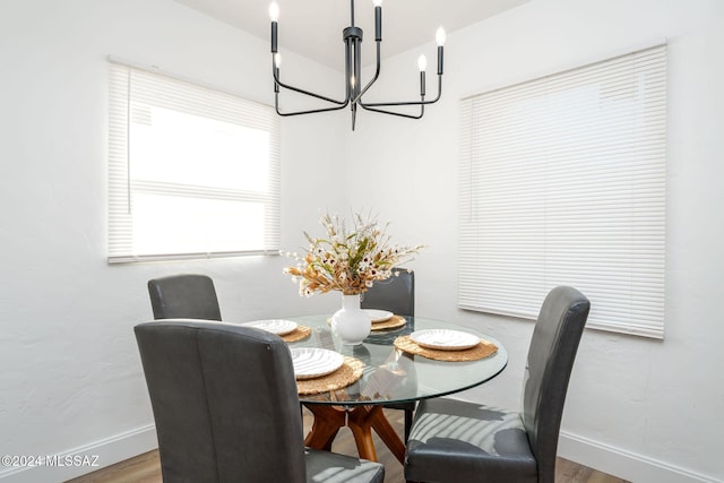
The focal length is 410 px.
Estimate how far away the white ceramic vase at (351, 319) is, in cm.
176.5
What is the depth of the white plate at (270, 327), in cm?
199.1
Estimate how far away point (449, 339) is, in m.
1.793
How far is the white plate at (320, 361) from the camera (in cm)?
149.1
